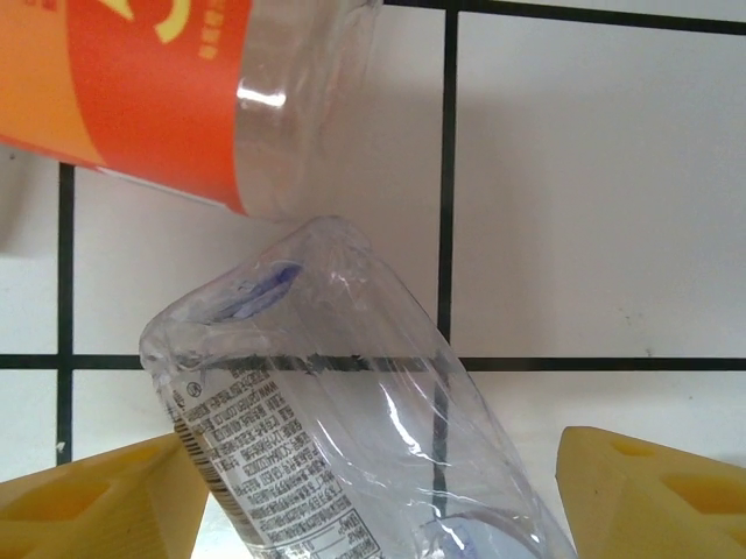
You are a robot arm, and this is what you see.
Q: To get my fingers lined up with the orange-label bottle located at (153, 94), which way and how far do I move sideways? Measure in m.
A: left by 0.031
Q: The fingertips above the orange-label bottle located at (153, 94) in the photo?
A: no
